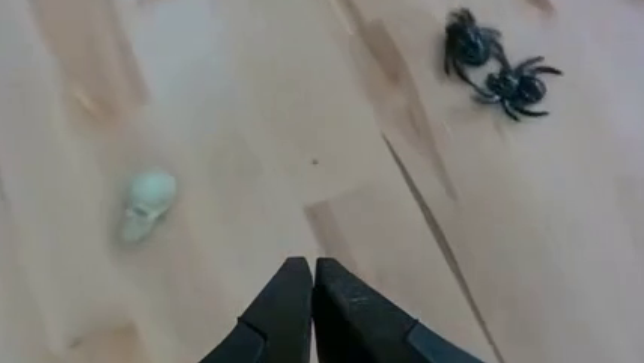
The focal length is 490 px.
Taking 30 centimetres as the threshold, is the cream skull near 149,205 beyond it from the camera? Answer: No
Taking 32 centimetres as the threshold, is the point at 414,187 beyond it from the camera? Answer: No
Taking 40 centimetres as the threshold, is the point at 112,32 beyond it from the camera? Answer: No
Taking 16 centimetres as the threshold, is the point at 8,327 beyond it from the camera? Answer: Yes
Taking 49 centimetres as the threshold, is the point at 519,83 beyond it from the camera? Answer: No
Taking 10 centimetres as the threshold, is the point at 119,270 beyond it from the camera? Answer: Yes
